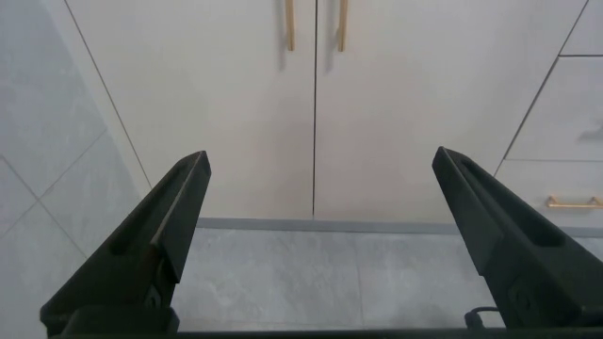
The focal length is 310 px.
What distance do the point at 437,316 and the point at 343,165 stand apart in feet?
1.508

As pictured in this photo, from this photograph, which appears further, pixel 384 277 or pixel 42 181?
pixel 384 277

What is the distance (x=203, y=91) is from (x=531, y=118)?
2.066 feet

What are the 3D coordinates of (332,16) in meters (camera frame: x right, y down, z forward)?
(0.050, -0.242, 0.475)

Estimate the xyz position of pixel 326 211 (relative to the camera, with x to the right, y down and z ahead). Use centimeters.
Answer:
(6.9, 10.3, 79.7)

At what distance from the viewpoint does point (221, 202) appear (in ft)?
2.586

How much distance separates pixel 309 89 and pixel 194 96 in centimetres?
21.9

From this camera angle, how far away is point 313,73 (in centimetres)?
54.1

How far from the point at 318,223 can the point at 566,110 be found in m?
0.626

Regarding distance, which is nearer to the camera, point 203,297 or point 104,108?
point 104,108

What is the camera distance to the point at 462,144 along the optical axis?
63.0cm

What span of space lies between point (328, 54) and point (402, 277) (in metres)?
0.626

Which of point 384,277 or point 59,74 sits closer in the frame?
point 59,74

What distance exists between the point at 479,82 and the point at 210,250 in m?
0.795

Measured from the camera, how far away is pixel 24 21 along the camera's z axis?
1.490ft

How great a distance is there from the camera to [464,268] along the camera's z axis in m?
0.836

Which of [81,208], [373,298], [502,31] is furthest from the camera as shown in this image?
[373,298]

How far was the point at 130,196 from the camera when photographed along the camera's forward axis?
735 mm

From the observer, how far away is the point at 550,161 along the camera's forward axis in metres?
0.651

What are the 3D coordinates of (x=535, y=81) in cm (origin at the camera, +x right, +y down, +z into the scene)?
(41.7, -15.9, 53.4)

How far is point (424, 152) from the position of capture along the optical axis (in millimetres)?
647

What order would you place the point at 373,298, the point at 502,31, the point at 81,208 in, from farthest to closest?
the point at 373,298 → the point at 81,208 → the point at 502,31

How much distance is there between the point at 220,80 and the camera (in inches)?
21.94
